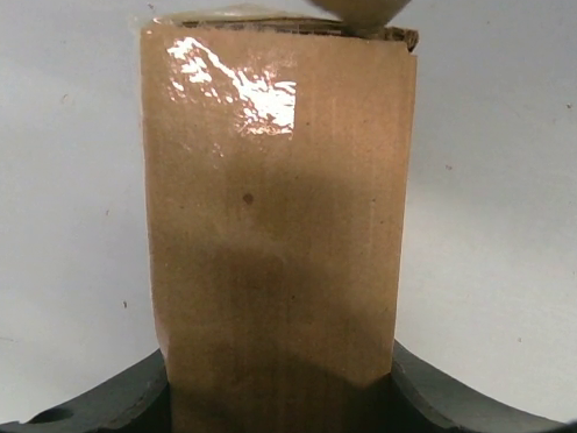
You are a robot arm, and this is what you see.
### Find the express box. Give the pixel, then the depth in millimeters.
(279, 240), 94 millimetres

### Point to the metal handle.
no metal handle in view

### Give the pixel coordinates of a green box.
not in the image

